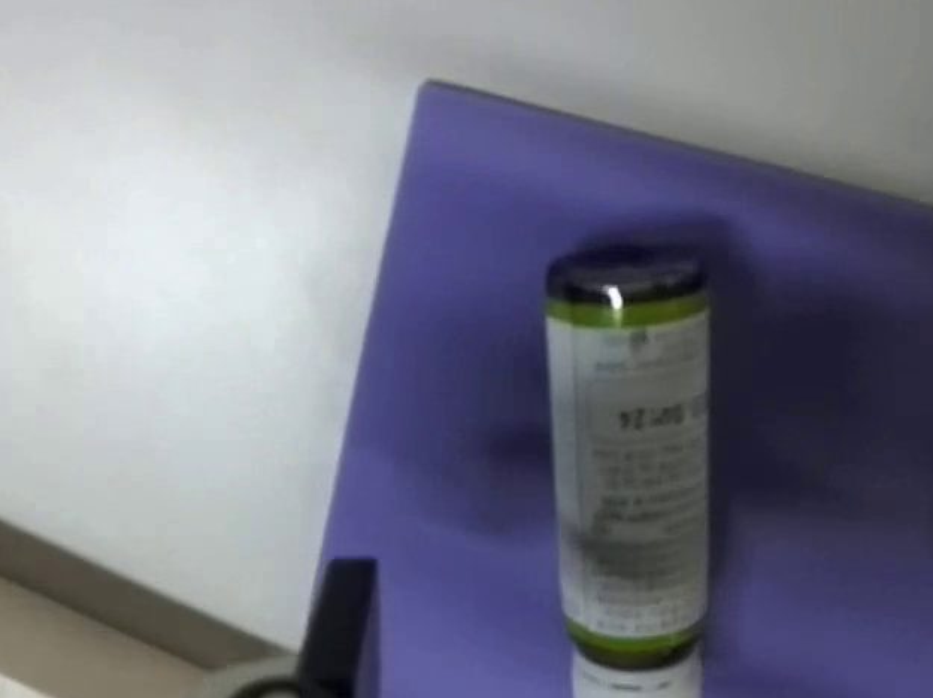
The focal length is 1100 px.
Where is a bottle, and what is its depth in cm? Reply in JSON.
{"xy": [627, 306], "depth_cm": 16.4}
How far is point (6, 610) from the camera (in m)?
0.206
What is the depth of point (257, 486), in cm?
20.2
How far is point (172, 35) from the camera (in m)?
0.172
